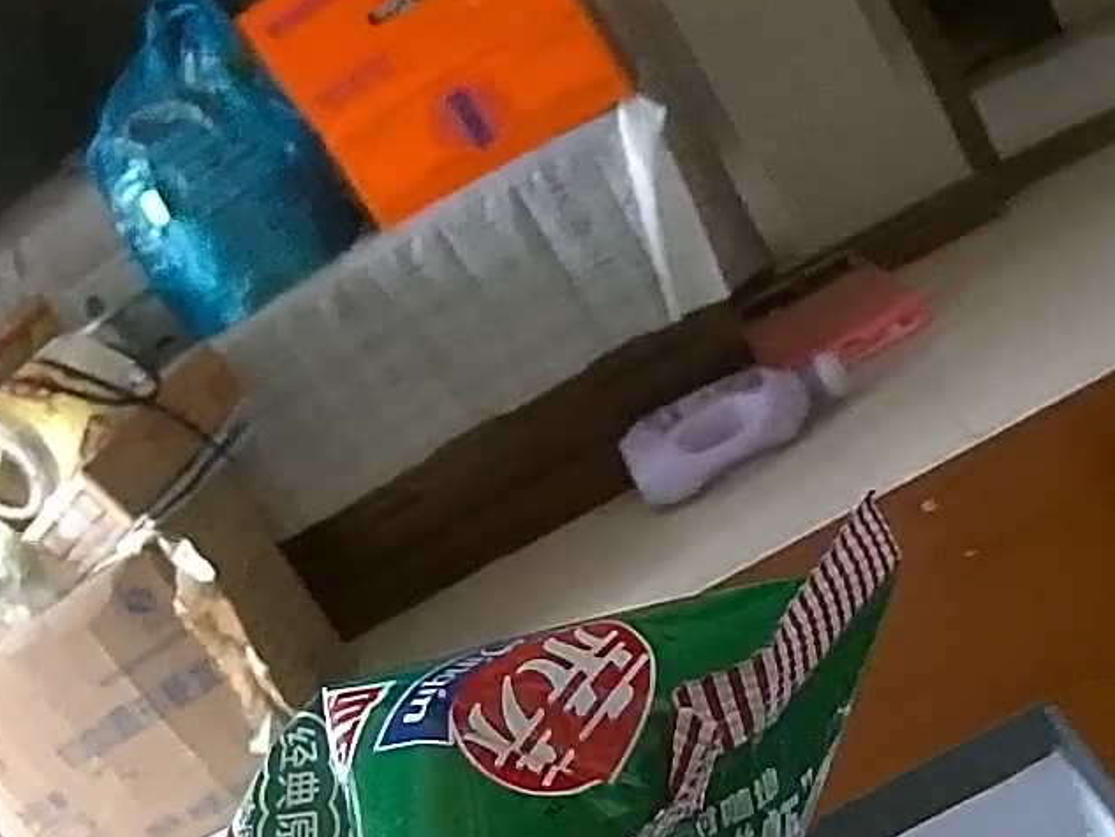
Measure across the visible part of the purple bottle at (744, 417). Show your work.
Real span ≈ 34.6 cm
Opposite edges: (630, 475), (845, 368)
Apparent span = sqrt((845 - 630)^2 + (475 - 368)^2) = 240 px
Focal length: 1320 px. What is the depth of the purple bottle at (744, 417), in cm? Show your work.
Distance = focal length * real span / apparent span = 1320 * 34.6 / 240 = 190.3 cm
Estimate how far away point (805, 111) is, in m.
2.121
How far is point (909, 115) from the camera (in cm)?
212.6
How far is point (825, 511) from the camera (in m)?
1.577
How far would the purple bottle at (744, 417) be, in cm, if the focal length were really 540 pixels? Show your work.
Distance = focal length * real span / apparent span = 540 * 34.6 / 240 = 77.8 cm
